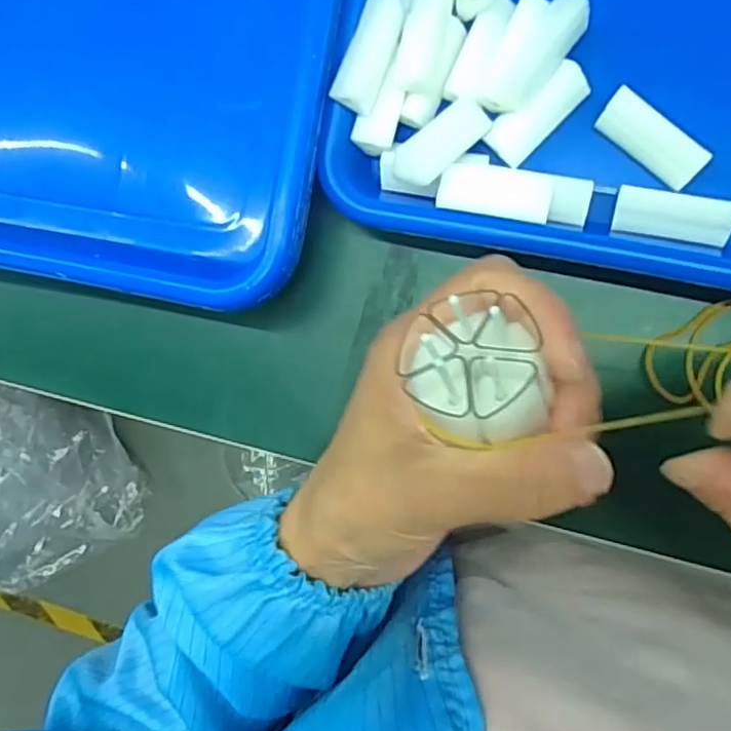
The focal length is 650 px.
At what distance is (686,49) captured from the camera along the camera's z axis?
272mm

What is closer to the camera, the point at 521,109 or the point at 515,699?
the point at 515,699

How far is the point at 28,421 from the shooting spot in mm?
945

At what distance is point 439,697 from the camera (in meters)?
0.210

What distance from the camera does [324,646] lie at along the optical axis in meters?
0.246

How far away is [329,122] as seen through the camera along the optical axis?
0.276m

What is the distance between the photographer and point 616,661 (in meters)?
0.241

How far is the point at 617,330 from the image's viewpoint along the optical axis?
280mm

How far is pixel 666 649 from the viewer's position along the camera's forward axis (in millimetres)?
251

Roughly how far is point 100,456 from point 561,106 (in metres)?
0.896

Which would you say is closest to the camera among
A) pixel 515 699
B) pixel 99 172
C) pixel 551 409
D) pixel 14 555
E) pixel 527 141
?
pixel 551 409

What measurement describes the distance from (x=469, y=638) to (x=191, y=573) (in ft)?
0.338

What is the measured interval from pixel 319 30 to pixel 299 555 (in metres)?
0.204

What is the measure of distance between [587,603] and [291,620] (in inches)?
5.25

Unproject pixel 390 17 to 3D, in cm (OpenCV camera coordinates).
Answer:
(1.0, -14.3, 26.2)

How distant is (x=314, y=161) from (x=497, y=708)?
0.708ft

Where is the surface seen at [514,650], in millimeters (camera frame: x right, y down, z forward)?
(54, 102, 235)

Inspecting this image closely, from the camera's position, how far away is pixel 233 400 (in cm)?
31.2

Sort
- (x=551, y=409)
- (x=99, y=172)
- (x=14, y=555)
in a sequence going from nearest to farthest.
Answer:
1. (x=551, y=409)
2. (x=99, y=172)
3. (x=14, y=555)

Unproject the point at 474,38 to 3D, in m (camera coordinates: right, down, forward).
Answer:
(0.046, -0.139, 0.269)

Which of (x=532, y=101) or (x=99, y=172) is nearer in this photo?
(x=532, y=101)

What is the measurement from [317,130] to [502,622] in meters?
0.213

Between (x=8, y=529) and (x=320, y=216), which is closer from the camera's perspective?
(x=320, y=216)
